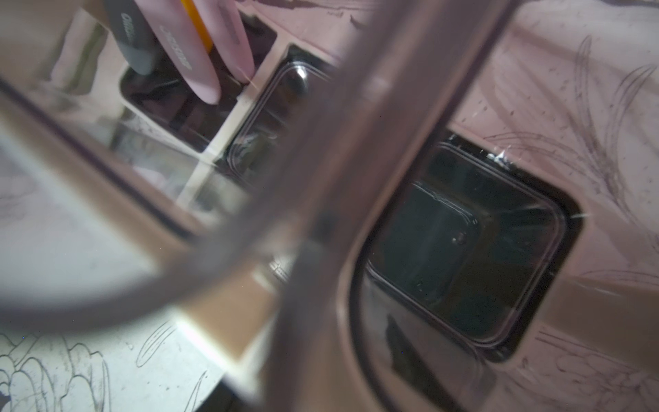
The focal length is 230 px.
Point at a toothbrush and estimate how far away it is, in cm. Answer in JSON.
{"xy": [193, 69], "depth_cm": 11.7}
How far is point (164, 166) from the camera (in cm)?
13.7
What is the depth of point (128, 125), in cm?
14.0
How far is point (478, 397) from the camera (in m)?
0.105
